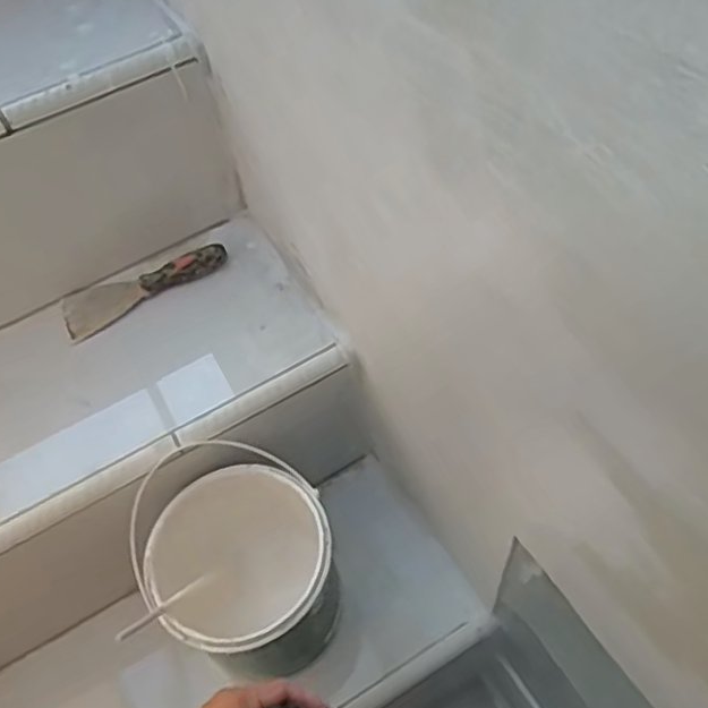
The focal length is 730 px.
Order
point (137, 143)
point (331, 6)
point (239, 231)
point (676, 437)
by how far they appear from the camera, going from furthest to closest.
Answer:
point (239, 231) → point (137, 143) → point (331, 6) → point (676, 437)

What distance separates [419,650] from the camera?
2.746ft

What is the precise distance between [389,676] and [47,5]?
85.9 cm

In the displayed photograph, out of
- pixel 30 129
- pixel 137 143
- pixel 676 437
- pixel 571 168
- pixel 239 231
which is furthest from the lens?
pixel 239 231

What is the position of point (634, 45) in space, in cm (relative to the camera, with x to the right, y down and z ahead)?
(9.9, -10.8, 25.1)

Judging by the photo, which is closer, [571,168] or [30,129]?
[571,168]

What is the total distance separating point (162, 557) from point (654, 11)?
2.163 ft

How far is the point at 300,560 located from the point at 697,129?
0.746m

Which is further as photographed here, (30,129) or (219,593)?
(219,593)

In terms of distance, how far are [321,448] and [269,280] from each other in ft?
0.801

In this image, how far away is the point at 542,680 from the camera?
836 mm

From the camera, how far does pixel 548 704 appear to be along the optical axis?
0.837m

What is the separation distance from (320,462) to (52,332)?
1.202ft

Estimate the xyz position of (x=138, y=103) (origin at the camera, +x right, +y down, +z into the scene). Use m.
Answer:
(-0.225, -0.262, 0.752)

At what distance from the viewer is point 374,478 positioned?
0.955 m

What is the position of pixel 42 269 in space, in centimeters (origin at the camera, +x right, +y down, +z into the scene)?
(-35.3, -9.7, 82.5)

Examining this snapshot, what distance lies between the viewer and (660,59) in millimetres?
245

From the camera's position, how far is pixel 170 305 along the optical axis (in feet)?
2.774

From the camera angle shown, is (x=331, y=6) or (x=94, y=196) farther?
(x=94, y=196)

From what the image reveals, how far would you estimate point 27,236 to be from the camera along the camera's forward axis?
79.2 centimetres

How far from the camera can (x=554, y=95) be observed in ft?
0.960

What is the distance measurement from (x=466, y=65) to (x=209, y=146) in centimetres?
54.6

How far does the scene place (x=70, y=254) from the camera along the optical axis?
0.831 m
